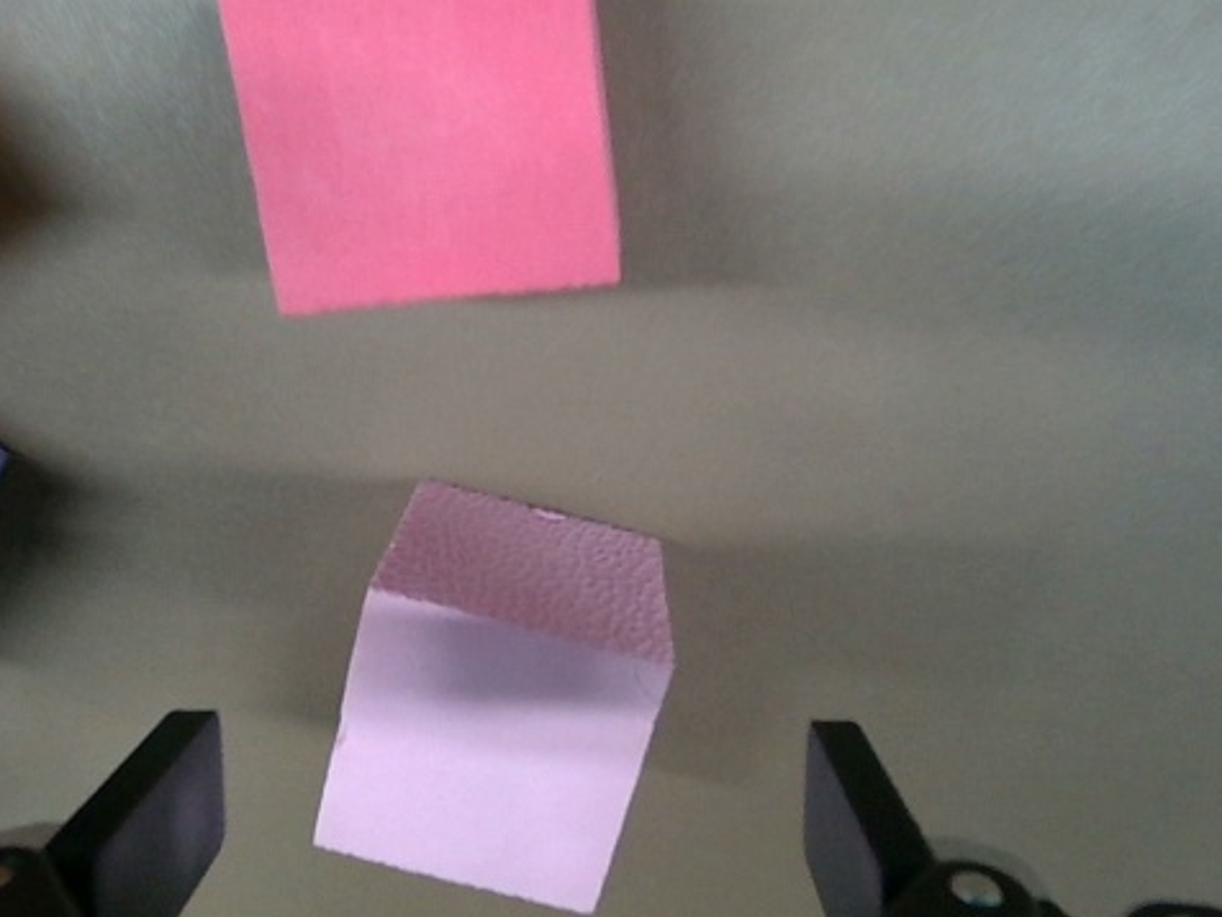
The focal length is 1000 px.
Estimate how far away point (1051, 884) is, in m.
0.268
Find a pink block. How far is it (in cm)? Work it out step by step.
Pixel: (419, 86)
Edge pixels: (245, 138), (601, 93)
Span in pixels = √((601 - 245)² + (138 - 93)²) = 359 px
Real span ≈ 5.8 cm
Distance = focal length × real span / span in pixels = 1000 × 5.8 / 359 = 16.2 cm
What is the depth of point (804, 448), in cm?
23.6
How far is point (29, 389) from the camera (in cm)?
23.9
